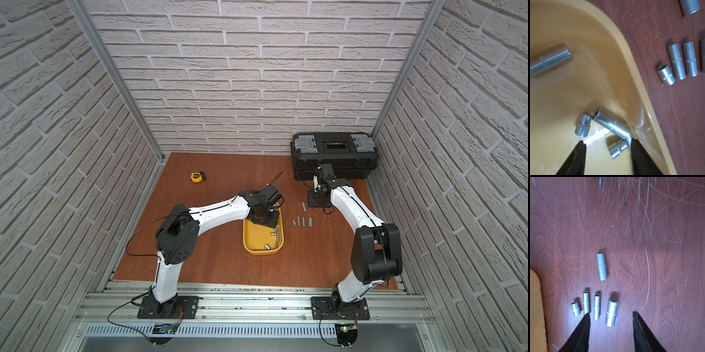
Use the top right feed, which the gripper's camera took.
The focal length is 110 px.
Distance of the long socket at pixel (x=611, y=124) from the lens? ~5.2 in
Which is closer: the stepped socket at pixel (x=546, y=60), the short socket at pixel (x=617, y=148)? the stepped socket
